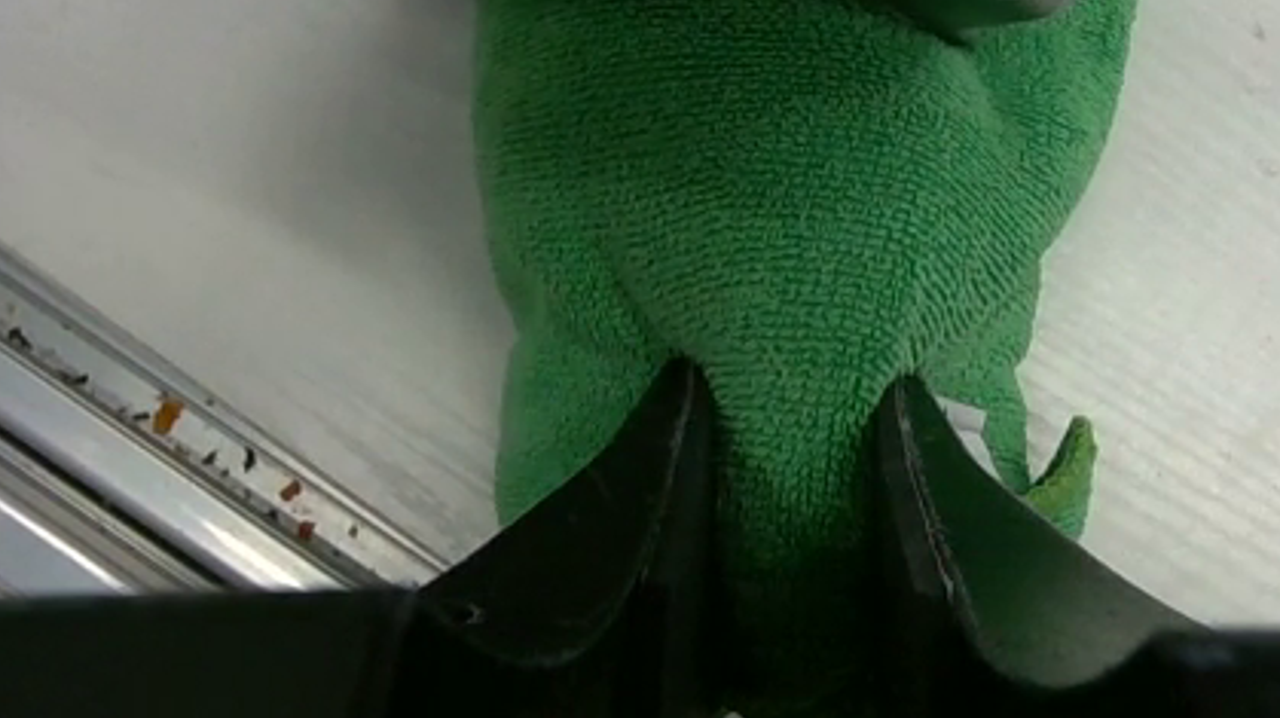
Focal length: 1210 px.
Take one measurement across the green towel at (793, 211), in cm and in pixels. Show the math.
True size ≈ 7.2 cm
Edges: (482, 178), (1053, 240)
Size in pixels = √((1053 - 482)² + (240 - 178)²) = 574 px
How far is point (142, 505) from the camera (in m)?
0.175
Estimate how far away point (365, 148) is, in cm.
18.7
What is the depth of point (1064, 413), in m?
0.186
